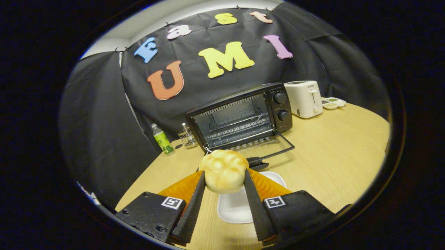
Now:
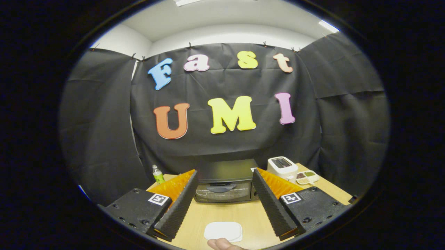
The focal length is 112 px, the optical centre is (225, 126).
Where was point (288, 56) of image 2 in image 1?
[264, 13]
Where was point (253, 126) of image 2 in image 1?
[252, 63]
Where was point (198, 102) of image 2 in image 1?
[189, 56]
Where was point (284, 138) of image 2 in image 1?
[289, 72]
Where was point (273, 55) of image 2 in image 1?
[249, 13]
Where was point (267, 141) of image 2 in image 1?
[272, 77]
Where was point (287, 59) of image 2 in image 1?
[264, 15]
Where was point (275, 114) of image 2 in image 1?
[270, 51]
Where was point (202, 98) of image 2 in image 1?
[191, 53]
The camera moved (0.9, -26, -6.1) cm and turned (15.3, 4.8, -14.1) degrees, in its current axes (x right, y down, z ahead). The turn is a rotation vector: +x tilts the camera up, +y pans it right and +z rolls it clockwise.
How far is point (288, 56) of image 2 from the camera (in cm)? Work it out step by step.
Match in image 1: (264, 13)
Lens distortion: too large to triangulate
Estimated depth ~ 87.4 cm
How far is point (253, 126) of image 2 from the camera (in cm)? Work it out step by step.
Match in image 1: (252, 63)
Lens distortion: too large to triangulate
Estimated depth ~ 84.3 cm
